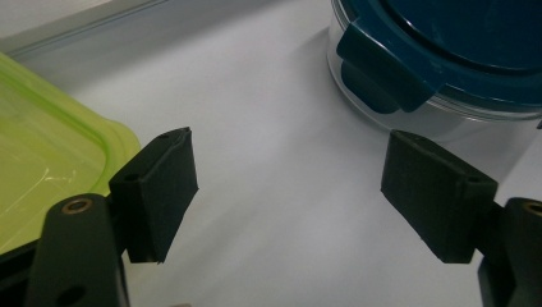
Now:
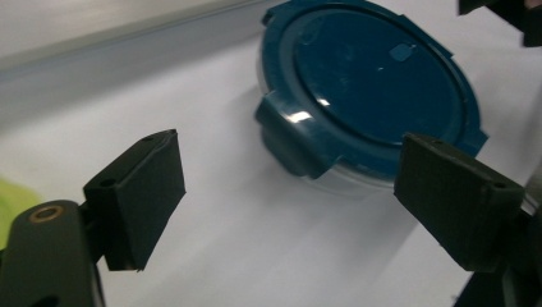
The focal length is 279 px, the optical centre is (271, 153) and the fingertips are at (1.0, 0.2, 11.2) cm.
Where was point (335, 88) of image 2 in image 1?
[424, 10]
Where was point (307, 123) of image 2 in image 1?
[399, 47]
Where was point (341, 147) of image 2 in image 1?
[443, 71]
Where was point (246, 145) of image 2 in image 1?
[313, 94]
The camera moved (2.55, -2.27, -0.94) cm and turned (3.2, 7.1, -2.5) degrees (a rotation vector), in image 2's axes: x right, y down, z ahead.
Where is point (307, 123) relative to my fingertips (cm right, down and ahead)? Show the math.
Match in image 1: (399, 47)
Lens distortion: small
With the camera's turn undone = (399, 47) rotated by (-3.2, -7.1, 2.5) degrees = (361, 74)
Shift in x = 361 − 307 = 54 px
Pixels from centre = 361 − 271 = 90 px
Depth = (focal length × move right − pixels from centre × move ahead) ÷ shift = (279 × 2.55 − 90 × (-0.94)) ÷ 54 = (711.45 − (-84.6)) ÷ 54 = 796.05 ÷ 54 = 14.7 cm
Right of the camera = (x − centre x) × depth ÷ focal length = (307 − 271) × 14.7 ÷ 279 = 1.9 cm
Down from the camera = (y − centre y) × depth ÷ focal length = (123 − 153) × 14.7 ÷ 279 = -1.6 cm
From the fingertips = (right, down, depth) − fingertips = (1.9, -1.6, 14.7) − (1.0, 0.2, 11.2) = (0.9, -1.8, 3.5) cm
Between the fingers? no
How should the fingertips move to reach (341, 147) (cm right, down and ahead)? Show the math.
Match in image 1: (443, 71)
Lens distortion: small
With the camera's turn undone = (443, 71) rotated by (-3.2, -7.1, 2.5) degrees = (399, 99)
Shift in x = 399 − 341 = 58 px
Pixels from centre = 399 − 271 = 128 px
Depth = (focal length × move right − pixels from centre × move ahead) ÷ shift = (279 × 2.55 − 128 × (-0.94)) ÷ 58 = (711.45 − (-120.32)) ÷ 58 = 831.77 ÷ 58 = 14.3 cm
Right of the camera = (x − centre x) × depth ÷ focal length = (341 − 271) × 14.3 ÷ 279 = 3.6 cm
Down from the camera = (y − centre y) × depth ÷ focal length = (147 − 153) × 14.3 ÷ 279 = -0.3 cm
From the fingertips = (right, down, depth) − fingertips = (3.6, -0.3, 14.3) − (1.0, 0.2, 11.2) = (2.6, -0.5, 3.1) cm
Between the fingers? no
